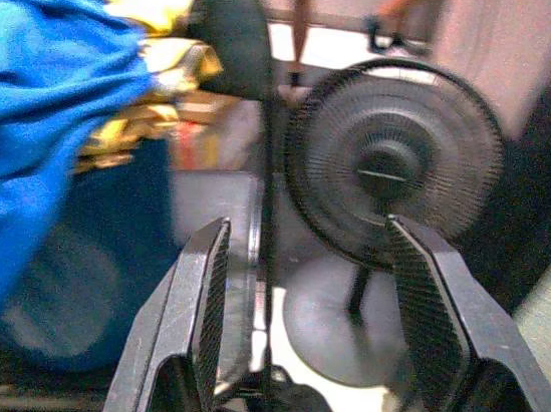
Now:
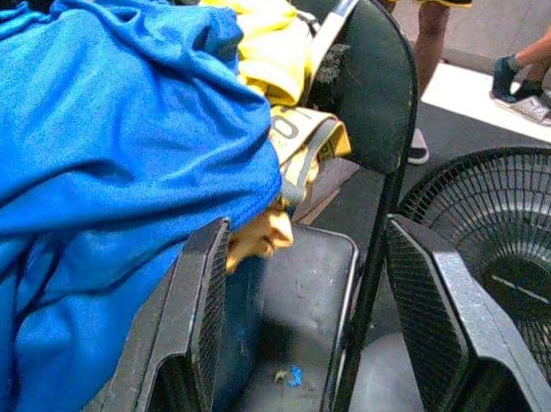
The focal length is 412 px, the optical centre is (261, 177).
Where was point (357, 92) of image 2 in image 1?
[229, 30]
